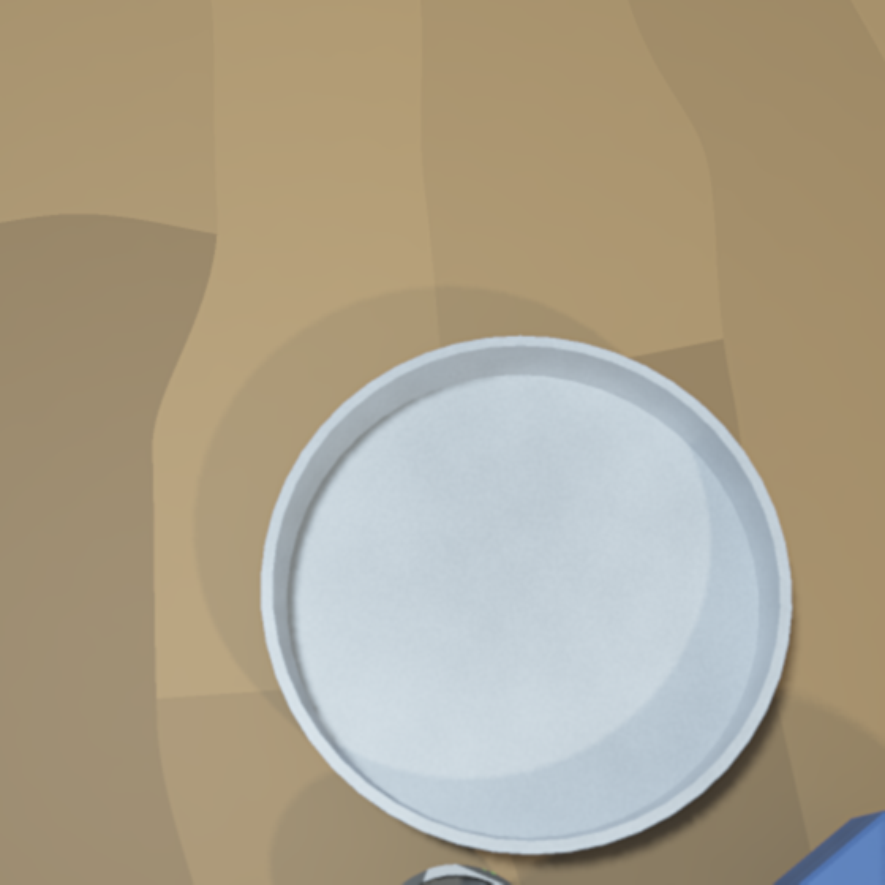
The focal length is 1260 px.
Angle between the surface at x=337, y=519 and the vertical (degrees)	90°
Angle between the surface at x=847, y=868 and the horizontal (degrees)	0°
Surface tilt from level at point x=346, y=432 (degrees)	84°
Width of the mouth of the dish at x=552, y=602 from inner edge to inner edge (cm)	10 centimeters
